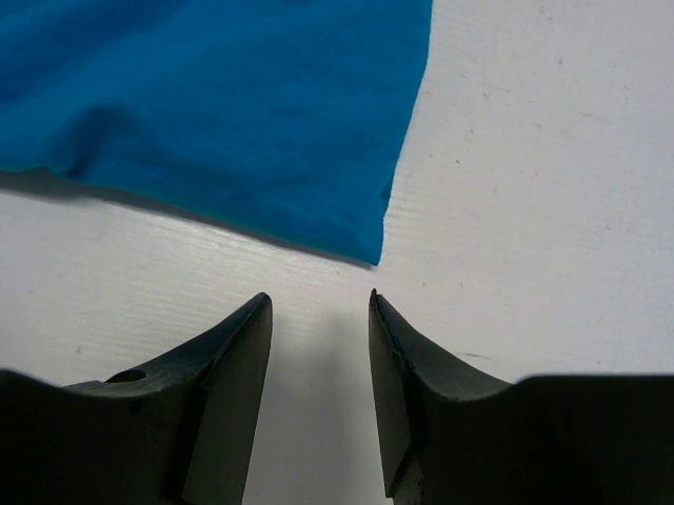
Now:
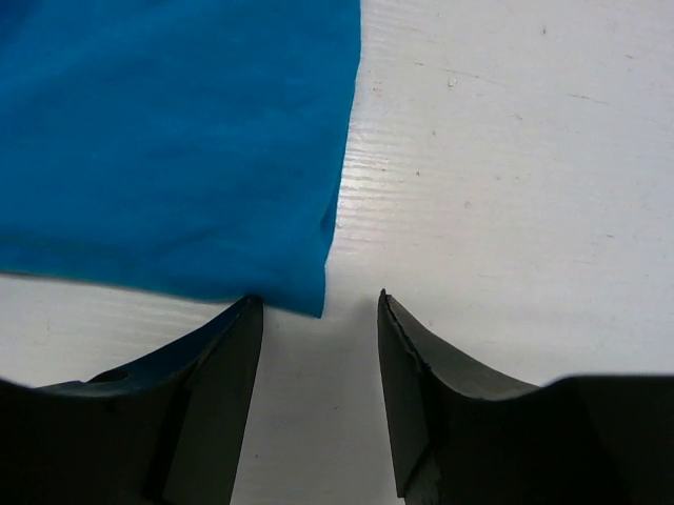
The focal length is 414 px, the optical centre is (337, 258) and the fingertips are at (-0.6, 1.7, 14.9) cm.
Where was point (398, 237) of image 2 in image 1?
[439, 210]
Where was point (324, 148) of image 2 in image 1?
[395, 129]
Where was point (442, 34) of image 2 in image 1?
[482, 56]
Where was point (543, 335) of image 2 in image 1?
[553, 304]
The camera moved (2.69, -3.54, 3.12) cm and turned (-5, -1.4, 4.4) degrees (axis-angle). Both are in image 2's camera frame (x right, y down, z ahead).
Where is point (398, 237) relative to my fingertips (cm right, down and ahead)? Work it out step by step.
In image 1: (439, 210)
Lens distortion: small
Corrected for the turn = (439, 210) rotated by (5, 1.4, -4.4) degrees = (446, 164)
Disparity in y = 164 - 237 = -73 px
Pixels from centre = 164 - 258 = -94 px
Depth = (focal length * move down - pixels from centre * move ahead) / disparity = (414 * (-3.54) - (-94) * 3.12) / (-73) = (-1465.56 - (-293.28)) / (-73) = -1172.28 / (-73) = 16.1 cm
Right of the camera = (x - centre x) * depth / focal length = (398 - 337) * 16.1 / 414 = 2.4 cm
Down from the camera = (y - centre y) * depth / focal length = (237 - 258) * 16.1 / 414 = -0.8 cm
Offset = (right, down, depth) - fingertips = (2.4, -0.8, 16.1) - (-0.6, 1.7, 14.9) = (3.0, -2.5, 1.2) cm
If I closed now, would that point be between the fingertips? no
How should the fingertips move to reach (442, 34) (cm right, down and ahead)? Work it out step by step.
In image 1: (482, 56)
Lens distortion: small
Corrected for the turn = (482, 56) rotated by (5, 1.4, -4.4) degrees = (483, -5)
Disparity in x = 483 - 442 = 41 px
Pixels from centre = 483 - 337 = 146 px
Depth = (focal length * move right - pixels from centre * move ahead) / disparity = (414 * 2.69 - 146 * 3.12) / 41 = (1113.66 - 455.52) / 41 = 658.14 / 41 = 16.1 cm
Right of the camera = (x - centre x) * depth / focal length = (442 - 337) * 16.1 / 414 = 4.1 cm
Down from the camera = (y - centre y) * depth / focal length = (34 - 258) * 16.1 / 414 = -8.7 cm
Offset = (right, down, depth) - fingertips = (4.1, -8.7, 16.1) - (-0.6, 1.7, 14.9) = (4.7, -10.4, 1.2) cm
If I closed now, would that point be between the fingertips? no
